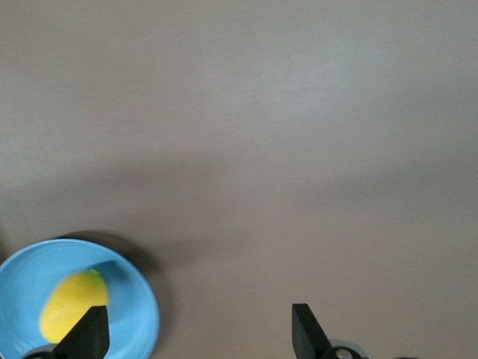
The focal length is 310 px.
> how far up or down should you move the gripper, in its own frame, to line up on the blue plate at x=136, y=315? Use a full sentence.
The TCP, moving up or down in the gripper's frame to center on the blue plate at x=136, y=315, needs to go 11.5 cm down.
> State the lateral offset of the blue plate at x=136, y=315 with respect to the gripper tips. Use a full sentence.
For the fingers to line up with the blue plate, the hand should shift 9.3 cm to the left.
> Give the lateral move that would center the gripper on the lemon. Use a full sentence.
Centering the tool tip on the lemon calls for a sideways translation of 15.2 cm to the left.
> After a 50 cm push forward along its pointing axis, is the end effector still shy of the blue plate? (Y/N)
N
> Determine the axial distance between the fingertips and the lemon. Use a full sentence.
The gripper's remaining advance to be level with the lemon is 16.1 cm.
